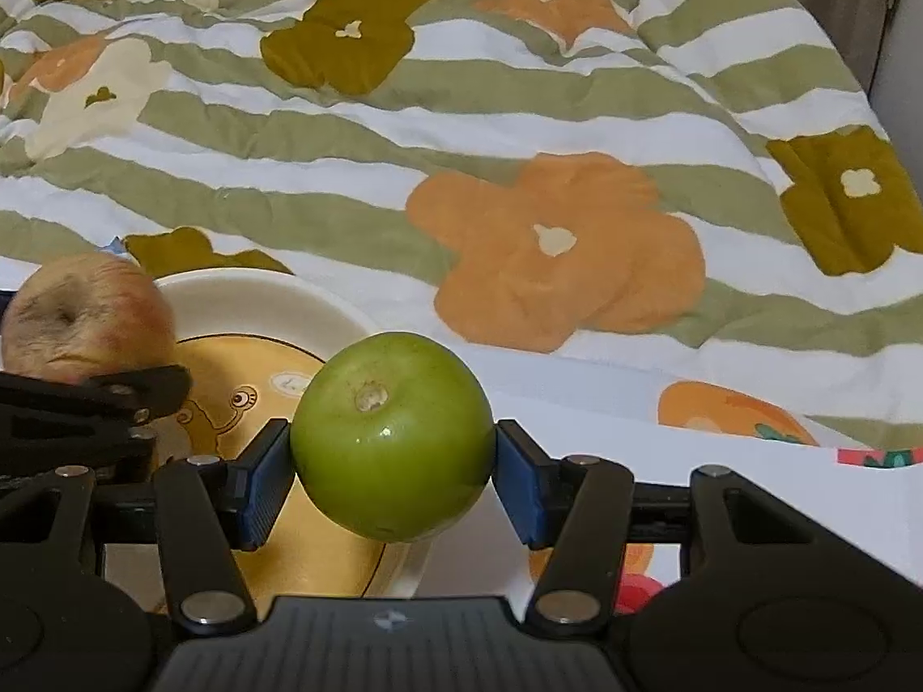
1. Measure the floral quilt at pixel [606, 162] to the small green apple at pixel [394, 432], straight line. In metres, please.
0.541 metres
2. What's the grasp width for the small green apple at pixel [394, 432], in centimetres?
4.6 centimetres
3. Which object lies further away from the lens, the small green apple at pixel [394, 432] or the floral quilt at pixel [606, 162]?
the floral quilt
